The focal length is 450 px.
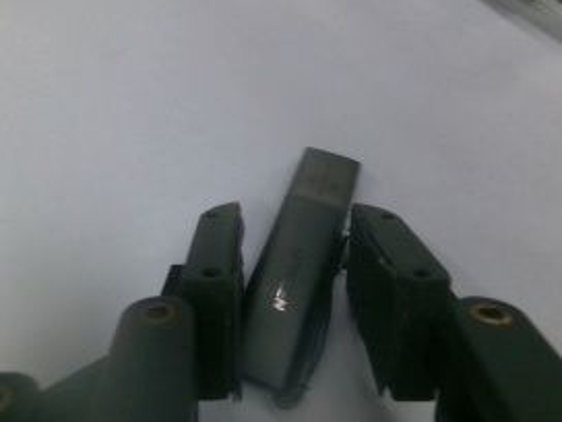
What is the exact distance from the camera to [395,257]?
0.07 meters

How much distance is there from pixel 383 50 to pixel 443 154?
41 millimetres

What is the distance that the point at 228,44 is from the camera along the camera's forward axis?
0.15 metres

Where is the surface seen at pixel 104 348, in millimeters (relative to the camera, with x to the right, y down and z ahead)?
(-42, 33, 105)

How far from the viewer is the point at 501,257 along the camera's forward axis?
11.7 cm

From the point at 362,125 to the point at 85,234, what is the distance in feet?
0.28

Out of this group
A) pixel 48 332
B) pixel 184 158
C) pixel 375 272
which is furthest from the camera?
pixel 184 158

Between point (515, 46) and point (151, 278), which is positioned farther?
point (515, 46)

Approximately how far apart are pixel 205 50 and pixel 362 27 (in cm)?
5.3

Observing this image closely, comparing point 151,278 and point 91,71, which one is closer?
point 151,278

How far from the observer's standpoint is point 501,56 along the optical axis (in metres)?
0.15

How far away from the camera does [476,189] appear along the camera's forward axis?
0.412 ft

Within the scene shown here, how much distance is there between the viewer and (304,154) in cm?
12.5

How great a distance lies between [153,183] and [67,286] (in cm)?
3.5

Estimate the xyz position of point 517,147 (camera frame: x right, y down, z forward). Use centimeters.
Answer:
(6.7, -1.8, 13.2)

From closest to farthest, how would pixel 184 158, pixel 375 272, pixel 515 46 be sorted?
pixel 375 272
pixel 184 158
pixel 515 46

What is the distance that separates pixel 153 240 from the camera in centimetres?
11.7

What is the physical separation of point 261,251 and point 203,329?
4.7cm

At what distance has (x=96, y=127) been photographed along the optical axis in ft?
0.43

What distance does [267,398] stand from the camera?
0.334 feet

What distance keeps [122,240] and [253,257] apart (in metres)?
0.04

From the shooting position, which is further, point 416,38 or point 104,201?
point 416,38

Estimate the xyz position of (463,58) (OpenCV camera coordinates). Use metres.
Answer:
(0.058, -0.048, 0.145)
